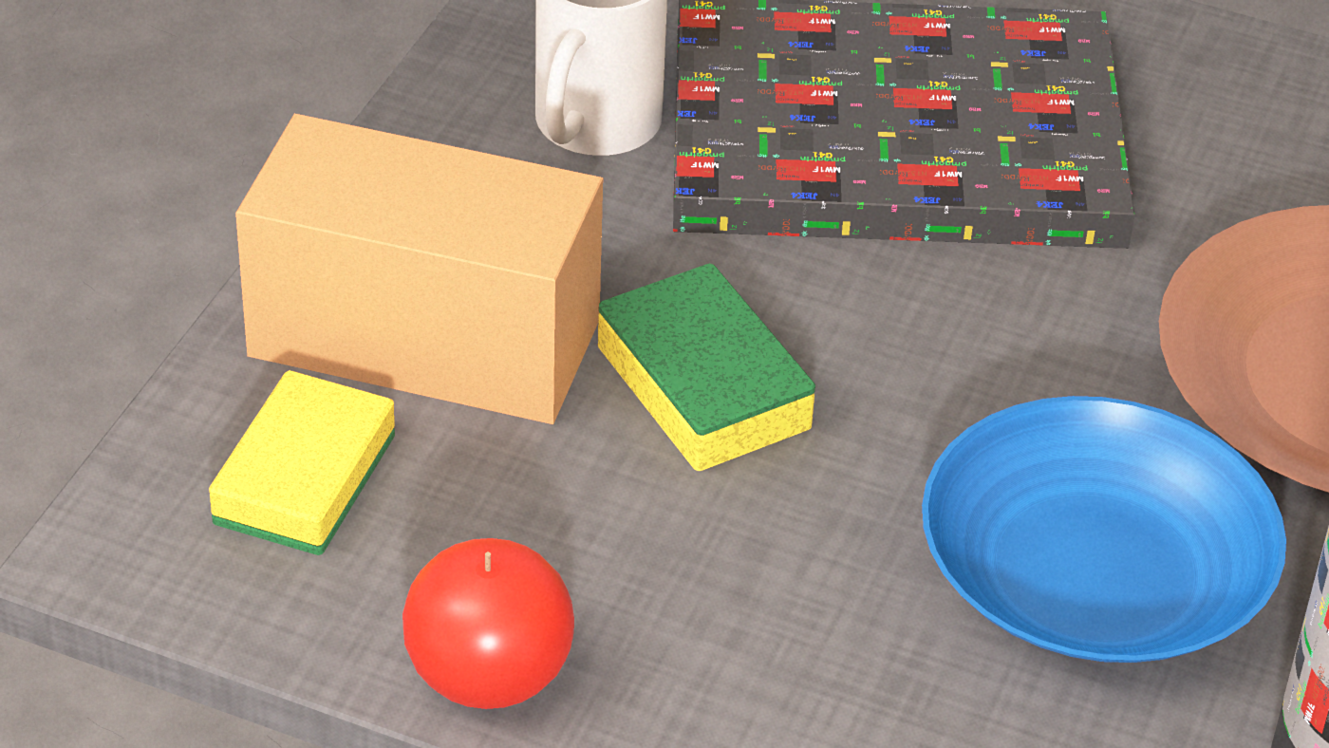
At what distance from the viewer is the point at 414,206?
5.096ft

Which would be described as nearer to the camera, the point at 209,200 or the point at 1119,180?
the point at 1119,180

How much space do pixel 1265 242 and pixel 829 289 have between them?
0.237 meters

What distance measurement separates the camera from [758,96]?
5.720ft

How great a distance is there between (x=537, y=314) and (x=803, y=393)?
141mm

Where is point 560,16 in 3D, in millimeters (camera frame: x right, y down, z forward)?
(-56, -193, 1684)

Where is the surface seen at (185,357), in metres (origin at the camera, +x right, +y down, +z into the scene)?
(-0.247, -0.009, 1.613)

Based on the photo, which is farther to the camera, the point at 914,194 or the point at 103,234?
the point at 103,234

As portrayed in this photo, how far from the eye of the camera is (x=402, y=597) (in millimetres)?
1498

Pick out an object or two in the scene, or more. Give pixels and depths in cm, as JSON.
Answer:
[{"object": "box", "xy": [899, 123], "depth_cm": 173.0}]

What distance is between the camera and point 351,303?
1.567 meters

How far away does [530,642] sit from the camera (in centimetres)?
140.7

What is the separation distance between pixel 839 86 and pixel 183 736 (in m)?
0.836

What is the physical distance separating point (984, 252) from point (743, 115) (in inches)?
6.12

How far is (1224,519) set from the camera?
1.531 m

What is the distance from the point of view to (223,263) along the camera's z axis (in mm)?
2686

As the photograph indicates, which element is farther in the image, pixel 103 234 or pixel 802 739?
pixel 103 234

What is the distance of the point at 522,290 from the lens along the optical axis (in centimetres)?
152.8
